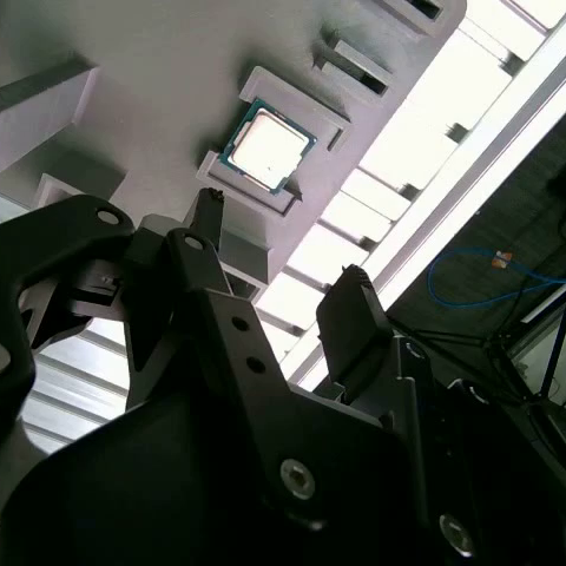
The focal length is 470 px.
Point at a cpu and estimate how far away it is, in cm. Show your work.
Pixel: (270, 146)
Edges: (246, 176), (287, 118)
Span in the image = √((287 − 246)² + (176 − 118)²) = 71 px
Real span ≈ 3.6 cm
Depth = focal length × real span / span in the image = 470 × 3.6 / 71 = 23.8 cm
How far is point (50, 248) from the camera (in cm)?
9.1
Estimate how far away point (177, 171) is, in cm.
26.0
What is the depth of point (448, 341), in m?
1.256
